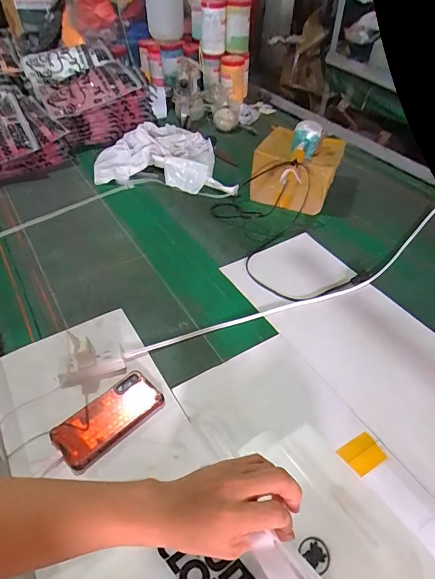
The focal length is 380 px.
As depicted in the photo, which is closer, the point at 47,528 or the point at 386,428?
the point at 47,528

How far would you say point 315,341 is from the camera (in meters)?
0.70

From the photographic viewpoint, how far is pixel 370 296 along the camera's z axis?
790 mm

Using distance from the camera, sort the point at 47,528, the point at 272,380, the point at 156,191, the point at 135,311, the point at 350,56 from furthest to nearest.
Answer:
the point at 350,56 → the point at 156,191 → the point at 135,311 → the point at 272,380 → the point at 47,528

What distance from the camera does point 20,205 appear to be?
1.12 meters

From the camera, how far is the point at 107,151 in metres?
1.25

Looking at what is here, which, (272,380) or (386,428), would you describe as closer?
(386,428)

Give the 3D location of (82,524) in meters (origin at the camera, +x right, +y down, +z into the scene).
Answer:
(-0.120, 0.209, 0.337)

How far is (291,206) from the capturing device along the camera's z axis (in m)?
1.03

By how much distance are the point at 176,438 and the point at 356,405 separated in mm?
291

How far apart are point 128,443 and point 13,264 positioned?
52.1cm

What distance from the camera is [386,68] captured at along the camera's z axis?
1837 mm

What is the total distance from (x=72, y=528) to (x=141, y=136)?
3.709ft

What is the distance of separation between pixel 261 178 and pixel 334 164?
191mm

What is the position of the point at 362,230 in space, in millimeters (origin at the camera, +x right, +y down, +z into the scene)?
(369, -149, 962)

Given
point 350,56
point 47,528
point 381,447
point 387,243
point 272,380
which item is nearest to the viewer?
point 47,528

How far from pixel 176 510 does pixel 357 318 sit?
0.53 meters

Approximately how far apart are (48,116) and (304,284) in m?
1.00

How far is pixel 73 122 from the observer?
125.4cm

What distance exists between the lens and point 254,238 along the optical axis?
37.92 inches

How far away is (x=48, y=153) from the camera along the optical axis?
3.835ft

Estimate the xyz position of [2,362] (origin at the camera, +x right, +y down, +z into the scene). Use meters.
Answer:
(-0.383, 0.131, 0.687)

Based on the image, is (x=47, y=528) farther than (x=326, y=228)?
No
